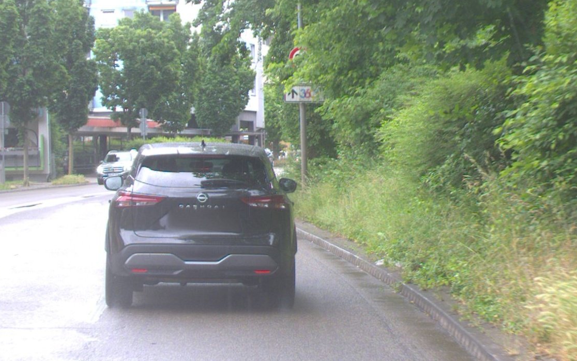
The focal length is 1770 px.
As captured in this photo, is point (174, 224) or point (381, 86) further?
point (381, 86)

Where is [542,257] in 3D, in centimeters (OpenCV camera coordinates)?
(206, 62, 1435)

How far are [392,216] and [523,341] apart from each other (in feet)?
42.0

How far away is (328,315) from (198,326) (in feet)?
3.89

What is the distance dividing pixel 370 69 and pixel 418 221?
13.0m

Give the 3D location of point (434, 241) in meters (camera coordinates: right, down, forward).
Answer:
(1.70, 0.71, 20.60)

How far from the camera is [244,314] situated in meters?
16.0

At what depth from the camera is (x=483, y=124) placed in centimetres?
2100

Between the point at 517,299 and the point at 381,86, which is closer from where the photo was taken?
the point at 517,299

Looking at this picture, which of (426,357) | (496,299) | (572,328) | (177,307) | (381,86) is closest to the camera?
(572,328)

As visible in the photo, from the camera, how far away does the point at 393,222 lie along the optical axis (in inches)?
964

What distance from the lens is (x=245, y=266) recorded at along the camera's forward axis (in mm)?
15917

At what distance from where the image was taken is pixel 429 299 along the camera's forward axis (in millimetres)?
17572

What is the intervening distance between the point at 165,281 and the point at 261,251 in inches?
36.1

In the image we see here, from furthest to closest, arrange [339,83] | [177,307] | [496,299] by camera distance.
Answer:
1. [339,83]
2. [177,307]
3. [496,299]

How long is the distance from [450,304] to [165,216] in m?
2.71

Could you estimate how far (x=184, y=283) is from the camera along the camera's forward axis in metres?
16.1

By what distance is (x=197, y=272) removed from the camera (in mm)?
15853

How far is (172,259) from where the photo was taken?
15876mm

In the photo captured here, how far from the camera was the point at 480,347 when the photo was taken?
1387 centimetres

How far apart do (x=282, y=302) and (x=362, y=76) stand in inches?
780

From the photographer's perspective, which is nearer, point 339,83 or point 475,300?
point 475,300

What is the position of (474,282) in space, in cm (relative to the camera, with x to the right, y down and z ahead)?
(180, 97, 1713)
